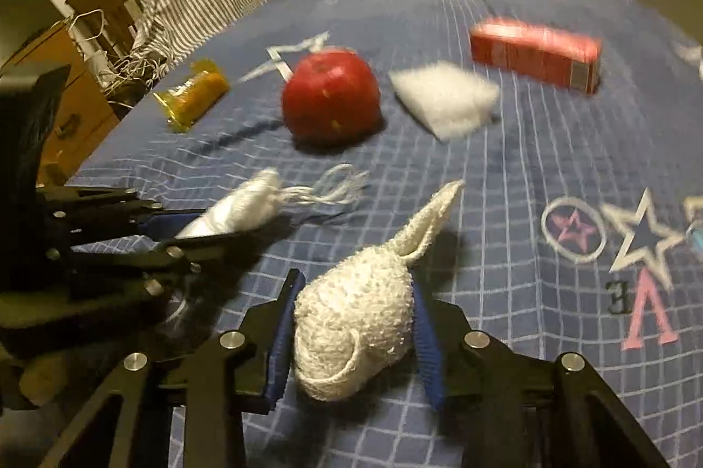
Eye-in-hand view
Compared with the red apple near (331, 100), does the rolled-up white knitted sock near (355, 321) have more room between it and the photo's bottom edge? No
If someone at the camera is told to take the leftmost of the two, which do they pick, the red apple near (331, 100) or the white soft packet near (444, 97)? The red apple
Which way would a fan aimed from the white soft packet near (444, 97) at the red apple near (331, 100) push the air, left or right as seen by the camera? Left
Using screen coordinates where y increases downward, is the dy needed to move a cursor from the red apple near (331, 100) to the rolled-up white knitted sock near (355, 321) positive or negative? Positive
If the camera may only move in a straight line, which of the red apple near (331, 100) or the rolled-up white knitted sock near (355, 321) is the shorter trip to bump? The rolled-up white knitted sock
